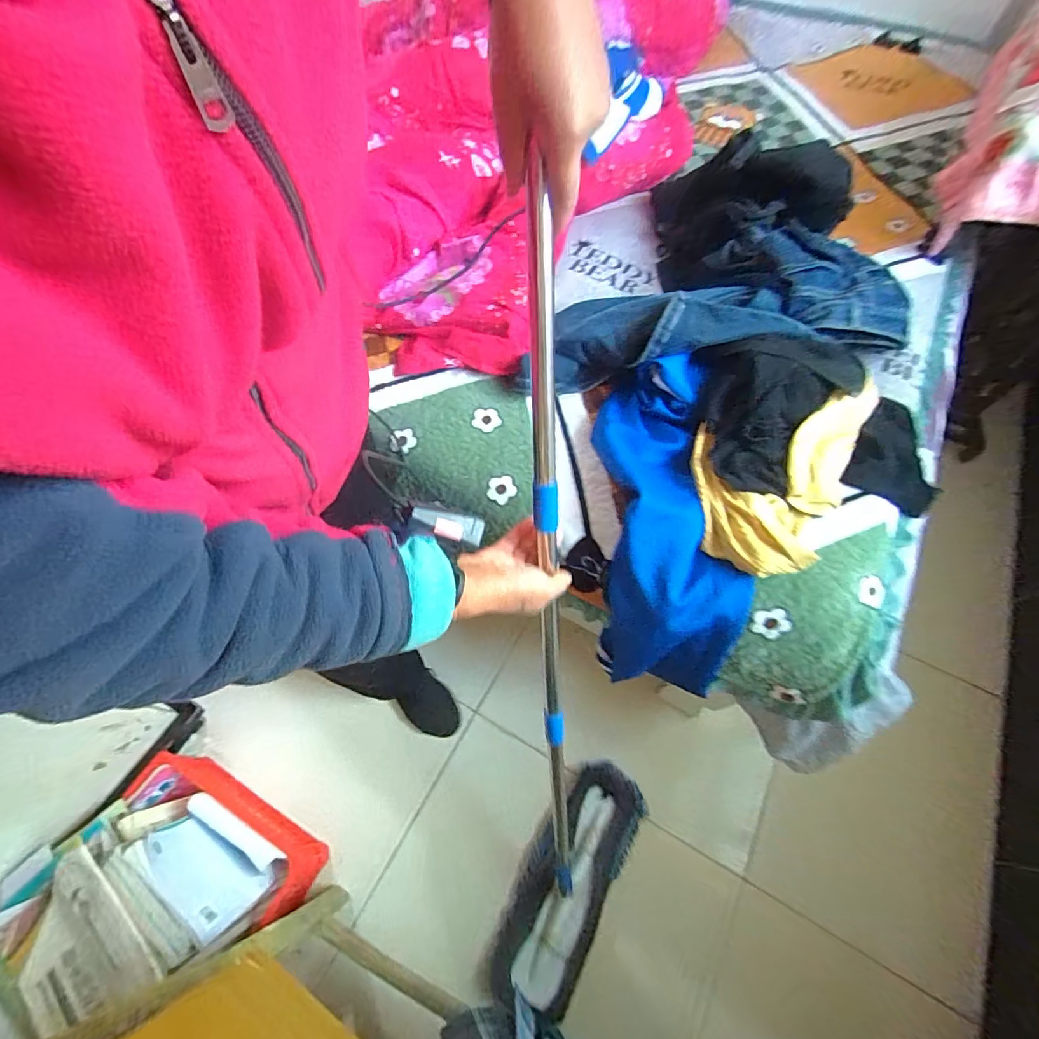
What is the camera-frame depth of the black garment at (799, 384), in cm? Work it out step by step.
Edges: (696, 352), (932, 502)
Actual size across the line of sight ≈ 39.1 cm
Apparent size = √((932 - 696)² + (502 - 352)²) = 280 px
Focal length ≈ 480 px
Depth = focal length · actual size / apparent size = 480 · 39.1 / 280 = 67.0 cm
